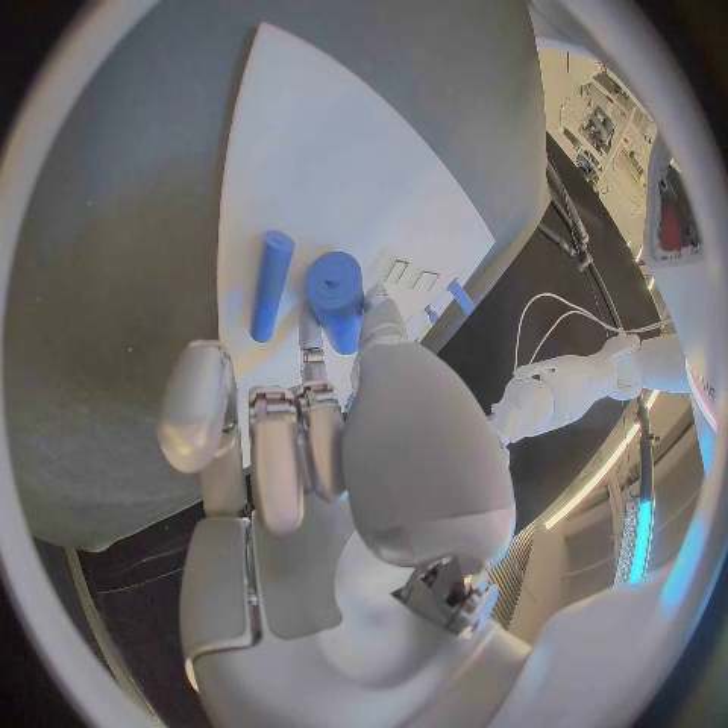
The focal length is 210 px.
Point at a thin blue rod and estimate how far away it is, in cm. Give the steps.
Position in the image: (270, 284)
Endpoints: (262, 342), (280, 233)
Size in the image = sqrt((280 - 262)^2 + (342 - 233)^2) = 110 px
Real size ≈ 4.8 cm
Depth = focal length * real size / size in the image = 210 * 4.8 / 110 = 9.2 cm
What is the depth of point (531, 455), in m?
0.77
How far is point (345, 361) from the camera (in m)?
0.24
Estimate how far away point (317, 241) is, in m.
0.10
